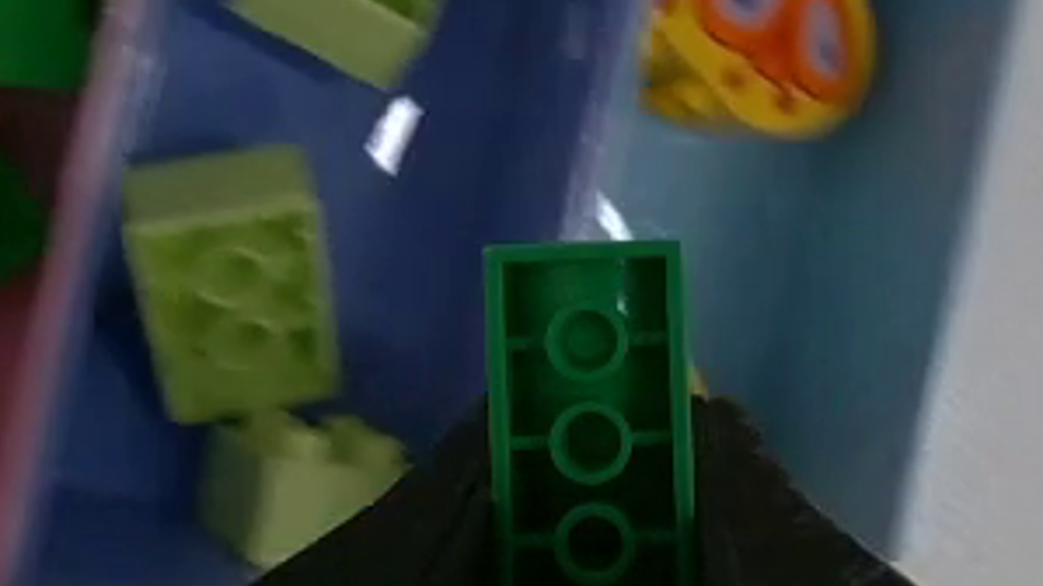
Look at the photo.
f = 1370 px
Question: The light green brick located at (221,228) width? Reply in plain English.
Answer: I'd say 3.3cm.

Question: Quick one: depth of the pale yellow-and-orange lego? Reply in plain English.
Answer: Around 27.2cm.

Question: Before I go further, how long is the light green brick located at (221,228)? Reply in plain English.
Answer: I'd say 4.9cm.

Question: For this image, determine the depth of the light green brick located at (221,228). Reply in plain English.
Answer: About 24.3cm.

